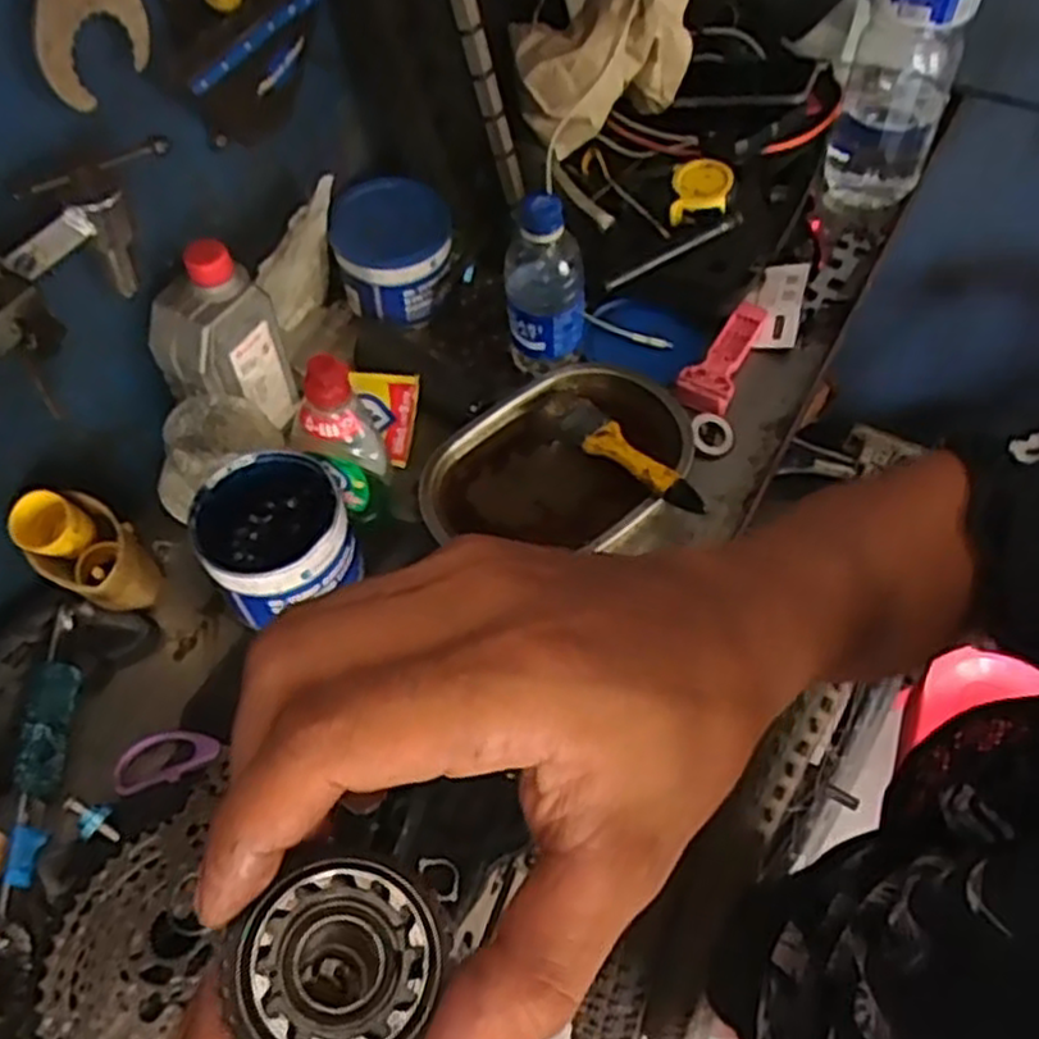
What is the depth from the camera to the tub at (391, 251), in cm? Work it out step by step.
Edge pixels: (391, 176), (391, 324)
Real size parallel to the image plane ≈ 12.9 cm
Apparent size = 324 − 176 = 148 px
Focal length ≈ 900 px
Depth = focal length × real size / apparent size = 900 × 12.9 / 148 = 78.4 cm
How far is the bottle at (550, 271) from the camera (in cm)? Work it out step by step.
Edge pixels: (539, 192), (548, 370)
Real size parallel to the image plane ≈ 14.2 cm
Apparent size = √((548 − 539)² + (370 − 192)²) = 178 px
Depth = focal length × real size / apparent size = 900 × 14.2 / 178 = 71.8 cm
